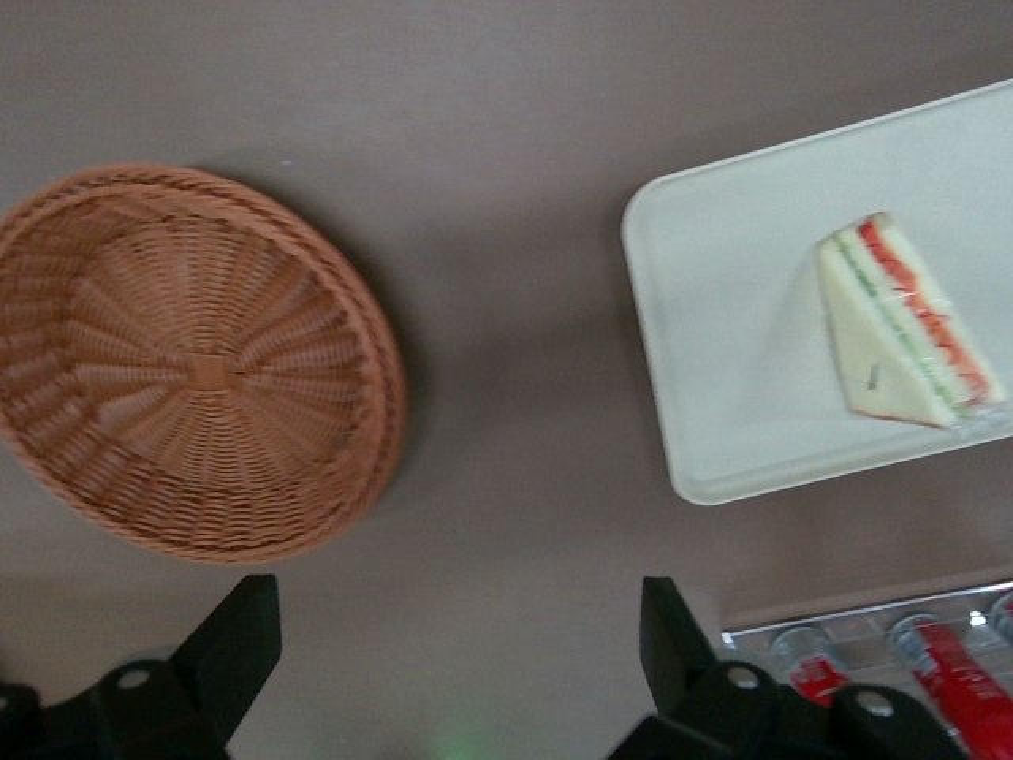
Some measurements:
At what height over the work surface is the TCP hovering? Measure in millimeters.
307 millimeters
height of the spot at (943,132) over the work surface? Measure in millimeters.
0 millimeters
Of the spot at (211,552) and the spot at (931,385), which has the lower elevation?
the spot at (211,552)
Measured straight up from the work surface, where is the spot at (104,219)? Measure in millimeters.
33 millimeters
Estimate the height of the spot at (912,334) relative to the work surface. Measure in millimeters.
72 millimeters
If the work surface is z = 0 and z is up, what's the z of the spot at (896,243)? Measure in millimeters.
21 millimeters
